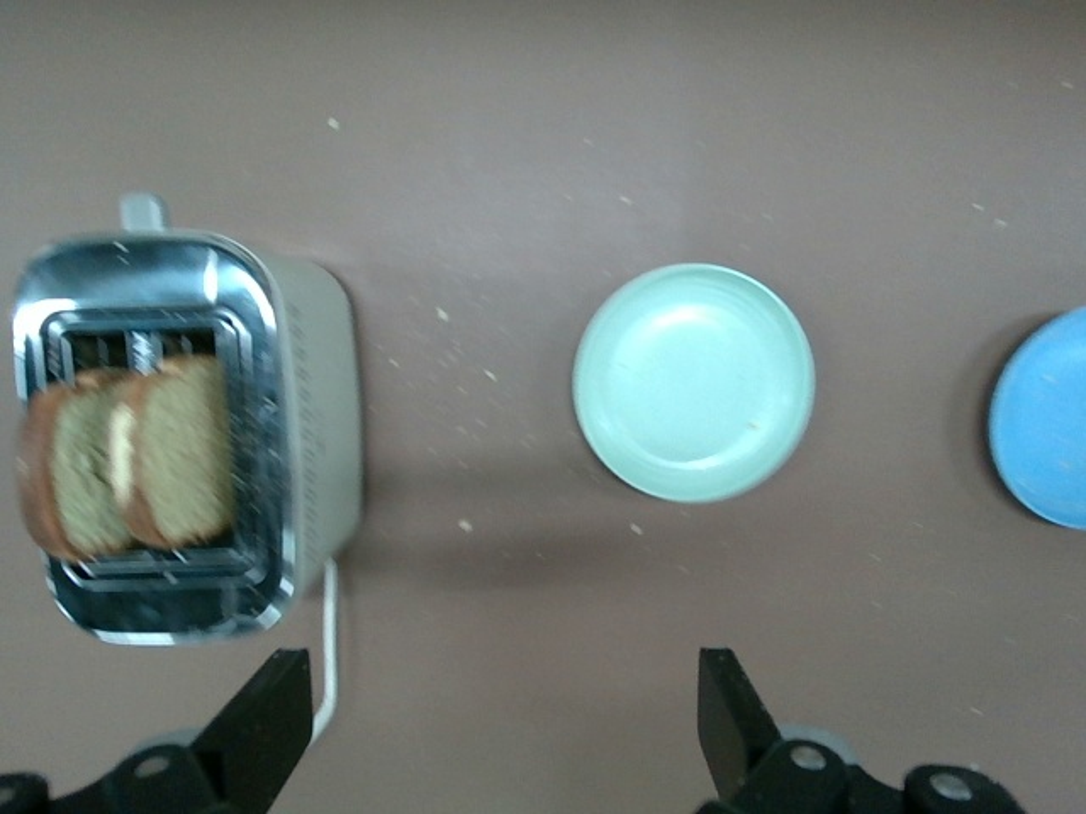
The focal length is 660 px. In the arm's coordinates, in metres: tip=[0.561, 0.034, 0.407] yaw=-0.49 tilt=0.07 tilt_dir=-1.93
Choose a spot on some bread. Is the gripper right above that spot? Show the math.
Bread: at (65, 496)
Where the gripper would land: (532, 410)
Gap right in the picture ~ -0.251 m
Gap up in the picture ~ -0.008 m
Picture right, in the arm's axes = (cos(yaw), sin(yaw)) = (cos(-0.49), sin(-0.49)) = (0.882, -0.471)
Picture up, in the arm's axes = (-sin(yaw), cos(yaw)) = (0.471, 0.882)
Move = gap right * picture right + gap up * picture up = -0.251 * (0.882, -0.471) + (-0.008) * (0.471, 0.882) = (-0.225, 0.111) m
Goal = tip + move = (0.561, 0.034) + (-0.225, 0.111) = (0.336, 0.145) m
Length of the move = sqrt((-0.225)**2 + 0.111**2) = 0.251 m
Lined up (within 0.02 m)? 0.251 >= 0.02, so no
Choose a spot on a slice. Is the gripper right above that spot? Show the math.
Slice: at (172, 479)
Where the gripper would land: (532, 410)
Gap right in the picture ~ -0.200 m
Gap up in the picture ~ -0.003 m
Picture right, in the arm's axes = (cos(yaw), sin(yaw)) = (cos(-0.49), sin(-0.49)) = (0.882, -0.471)
Picture up, in the arm's axes = (-sin(yaw), cos(yaw)) = (0.471, 0.882)
Move = gap right * picture right + gap up * picture up = -0.200 * (0.882, -0.471) + (-0.003) * (0.471, 0.882) = (-0.178, 0.092) m
Goal = tip + move = (0.561, 0.034) + (-0.178, 0.092) = (0.383, 0.126) m
Length of the move = sqrt((-0.178)**2 + 0.092**2) = 0.200 m
Lined up (within 0.02 m)? 0.200 >= 0.02, so no
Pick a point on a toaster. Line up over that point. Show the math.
Toaster: at (129, 297)
Where the gripper would land: (532, 410)
Gap right in the picture ~ -0.226 m
Gap up in the picture ~ 0.098 m
Picture right, in the arm's axes = (cos(yaw), sin(yaw)) = (cos(-0.49), sin(-0.49)) = (0.882, -0.471)
Picture up, in the arm's axes = (-sin(yaw), cos(yaw)) = (0.471, 0.882)
Move = gap right * picture right + gap up * picture up = -0.226 * (0.882, -0.471) + 0.098 * (0.471, 0.882) = (-0.153, 0.193) m
Goal = tip + move = (0.561, 0.034) + (-0.153, 0.193) = (0.408, 0.227) m
Length of the move = sqrt((-0.153)**2 + 0.193**2) = 0.246 m
Already lined up (within 0.02 m)? 0.246 >= 0.02, so no
